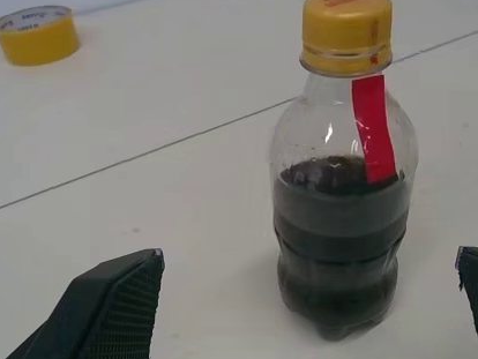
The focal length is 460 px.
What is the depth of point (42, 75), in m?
0.468
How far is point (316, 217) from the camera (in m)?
0.169
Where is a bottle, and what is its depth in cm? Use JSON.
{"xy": [345, 148], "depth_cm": 15.7}
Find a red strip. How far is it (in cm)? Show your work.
Pixel: (368, 90)
Edges: (366, 77), (380, 180)
Size in pixels = sqrt((380 - 366)**2 + (180 - 77)**2) = 104 px
Actual size ~ 3.6 cm
Distance = focal length * actual size / size in pixels = 460 * 3.6 / 104 = 15.9 cm
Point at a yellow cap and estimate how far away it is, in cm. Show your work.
Pixel: (348, 21)
Edges: (303, 31), (390, 31)
Size in pixels = 390 - 303 = 87 px
Actual size ~ 2.7 cm
Distance = focal length * actual size / size in pixels = 460 * 2.7 / 87 = 14.3 cm
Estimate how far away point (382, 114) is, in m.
0.153
